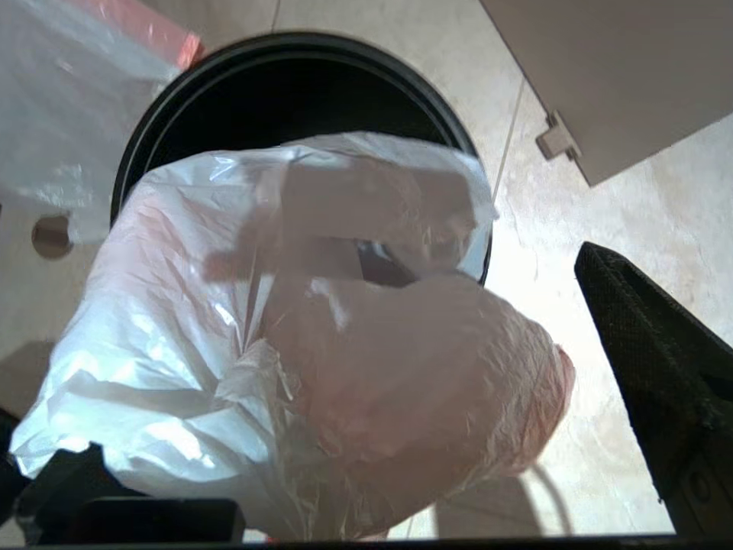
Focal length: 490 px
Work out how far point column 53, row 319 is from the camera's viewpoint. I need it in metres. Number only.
0.625

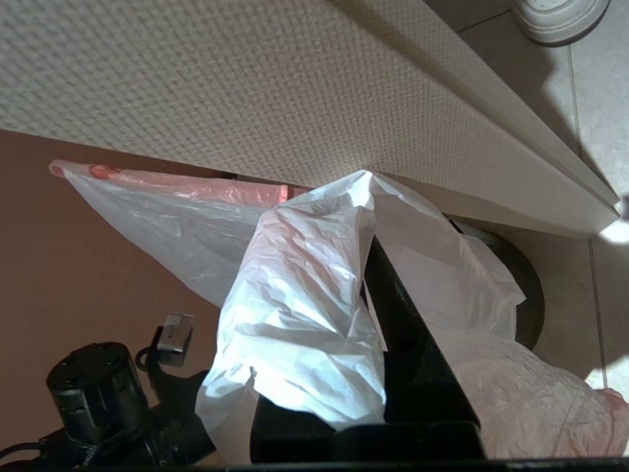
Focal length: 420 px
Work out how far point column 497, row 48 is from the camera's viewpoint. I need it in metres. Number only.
0.550

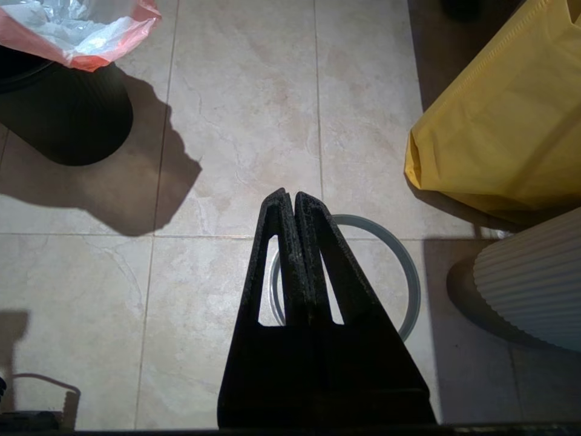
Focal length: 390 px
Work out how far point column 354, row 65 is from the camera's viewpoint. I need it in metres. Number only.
0.799

